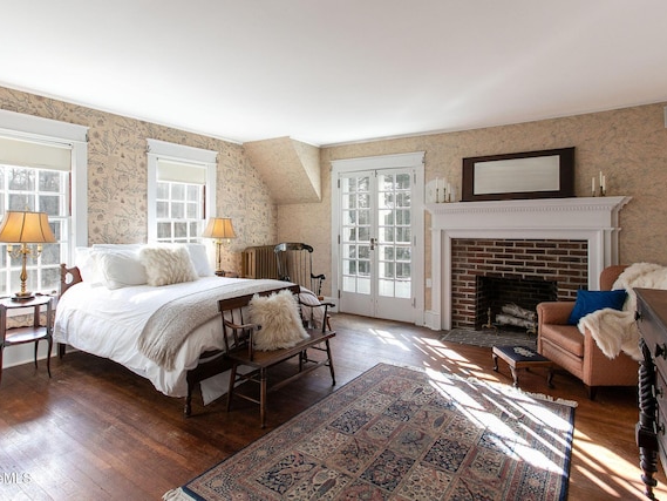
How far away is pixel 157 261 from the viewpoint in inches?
148

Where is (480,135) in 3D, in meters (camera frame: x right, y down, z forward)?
(1.76, -1.38, 4.89)

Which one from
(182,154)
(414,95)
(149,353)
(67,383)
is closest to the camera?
(149,353)

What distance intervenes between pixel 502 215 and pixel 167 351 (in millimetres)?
3832

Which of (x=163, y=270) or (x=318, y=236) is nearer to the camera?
(x=163, y=270)

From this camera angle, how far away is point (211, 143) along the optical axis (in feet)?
17.5

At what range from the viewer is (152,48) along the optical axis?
272 centimetres

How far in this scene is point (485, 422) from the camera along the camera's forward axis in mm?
2664

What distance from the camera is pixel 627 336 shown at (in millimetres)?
2933

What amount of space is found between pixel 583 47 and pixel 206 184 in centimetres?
423

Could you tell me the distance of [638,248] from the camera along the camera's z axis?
4120 millimetres

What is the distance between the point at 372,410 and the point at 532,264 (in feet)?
9.55

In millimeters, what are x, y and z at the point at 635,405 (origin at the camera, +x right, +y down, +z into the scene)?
(2179, 1117, 2981)

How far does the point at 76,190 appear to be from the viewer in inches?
154

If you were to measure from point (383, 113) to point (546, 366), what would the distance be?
289 cm

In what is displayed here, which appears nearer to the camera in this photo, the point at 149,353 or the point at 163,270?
the point at 149,353

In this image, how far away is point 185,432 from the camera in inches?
97.7

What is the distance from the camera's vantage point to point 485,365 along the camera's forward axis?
3.79 metres

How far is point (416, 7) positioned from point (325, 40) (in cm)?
65

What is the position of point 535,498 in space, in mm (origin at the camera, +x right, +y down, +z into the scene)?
(958, 1178, 1948)

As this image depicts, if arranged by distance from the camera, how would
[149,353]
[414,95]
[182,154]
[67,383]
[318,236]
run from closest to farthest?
[149,353]
[67,383]
[414,95]
[182,154]
[318,236]

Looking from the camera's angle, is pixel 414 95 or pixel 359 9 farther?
pixel 414 95

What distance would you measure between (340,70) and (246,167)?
306 cm
